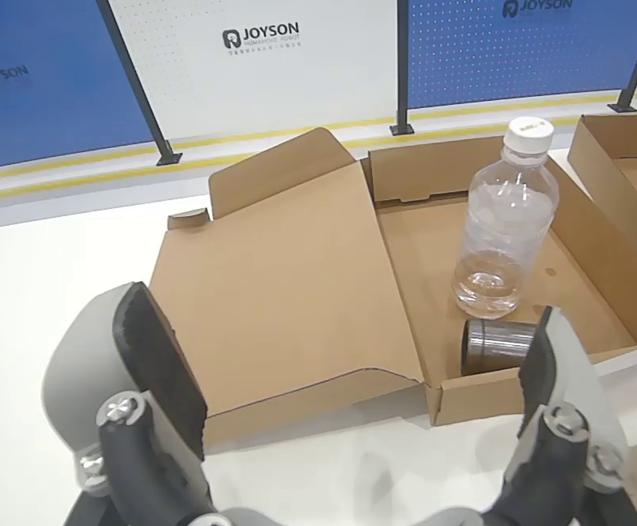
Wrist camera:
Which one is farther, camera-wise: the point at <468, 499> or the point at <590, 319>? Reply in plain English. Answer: Between the point at <468, 499> and the point at <590, 319>, the object deeper in the scene is the point at <590, 319>.
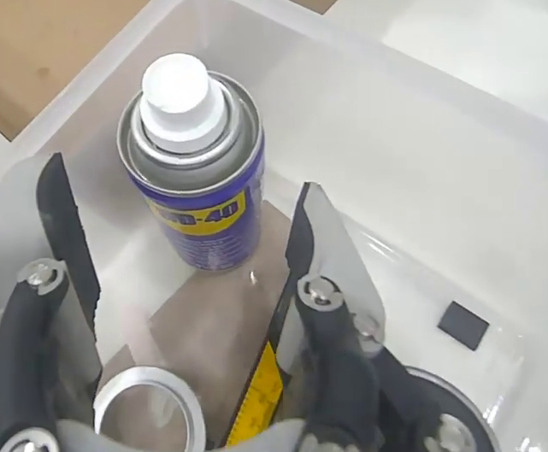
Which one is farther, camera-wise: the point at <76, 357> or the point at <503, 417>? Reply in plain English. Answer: Between the point at <76, 357> and the point at <503, 417>, the object deeper in the scene is the point at <503, 417>.
